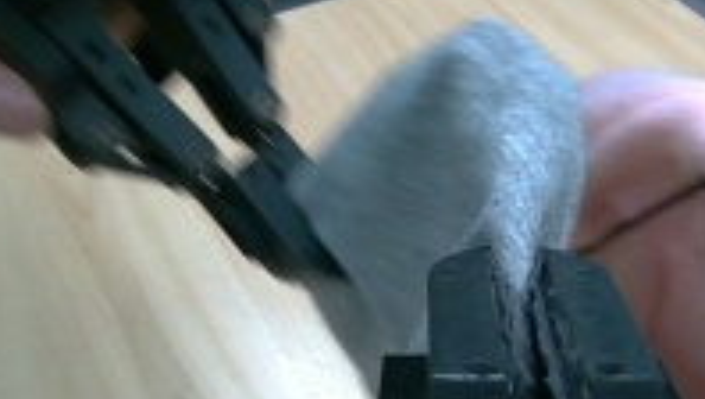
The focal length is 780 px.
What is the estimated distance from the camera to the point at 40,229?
459mm

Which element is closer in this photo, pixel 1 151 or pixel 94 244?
pixel 94 244

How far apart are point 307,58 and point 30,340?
0.879 feet

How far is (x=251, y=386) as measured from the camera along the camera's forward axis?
14.84 inches

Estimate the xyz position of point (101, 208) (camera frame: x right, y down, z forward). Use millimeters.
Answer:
(-143, 6, 468)

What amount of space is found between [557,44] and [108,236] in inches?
13.36

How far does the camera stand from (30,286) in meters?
0.430

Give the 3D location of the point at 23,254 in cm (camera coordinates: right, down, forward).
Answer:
(-17.8, 3.1, 44.6)

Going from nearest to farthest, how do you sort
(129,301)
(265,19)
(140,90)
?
(140,90) < (265,19) < (129,301)

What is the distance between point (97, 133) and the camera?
0.179m

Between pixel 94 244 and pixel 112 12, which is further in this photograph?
pixel 94 244

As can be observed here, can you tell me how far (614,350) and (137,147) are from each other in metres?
0.137

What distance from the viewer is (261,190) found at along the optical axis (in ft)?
0.640

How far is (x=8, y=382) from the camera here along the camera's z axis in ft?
1.272

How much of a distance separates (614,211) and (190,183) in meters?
0.139

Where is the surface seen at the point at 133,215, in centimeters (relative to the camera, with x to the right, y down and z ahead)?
(-12.4, 1.0, 46.3)

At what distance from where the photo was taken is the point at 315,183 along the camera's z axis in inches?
7.72

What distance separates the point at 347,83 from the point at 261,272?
173mm

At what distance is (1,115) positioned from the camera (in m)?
0.177

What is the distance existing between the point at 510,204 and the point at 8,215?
1.380 feet

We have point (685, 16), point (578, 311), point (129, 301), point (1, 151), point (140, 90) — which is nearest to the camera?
point (578, 311)

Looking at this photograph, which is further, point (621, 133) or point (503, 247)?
point (621, 133)

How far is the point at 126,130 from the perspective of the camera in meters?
0.186
